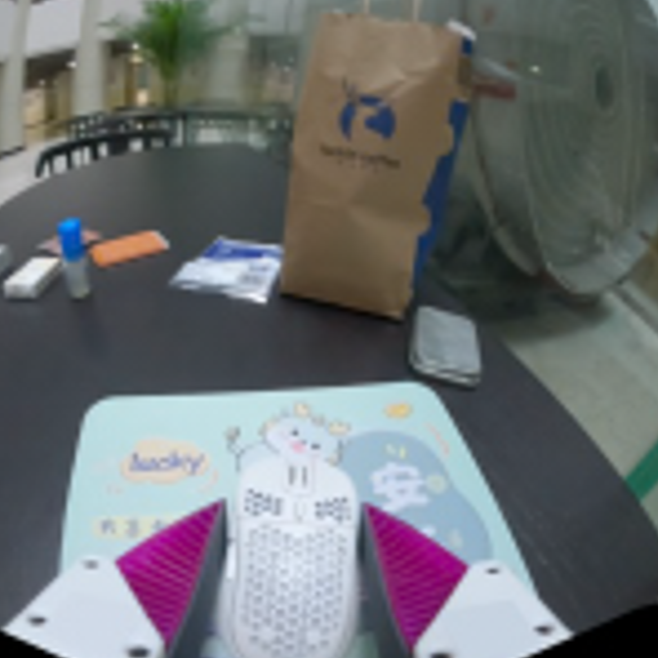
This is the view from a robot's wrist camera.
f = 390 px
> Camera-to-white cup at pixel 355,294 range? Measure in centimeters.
Can't see any white cup
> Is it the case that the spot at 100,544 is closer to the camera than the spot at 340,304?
Yep
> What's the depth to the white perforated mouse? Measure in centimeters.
13.6 centimetres
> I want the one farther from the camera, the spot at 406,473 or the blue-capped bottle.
The blue-capped bottle
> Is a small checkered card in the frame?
Nope
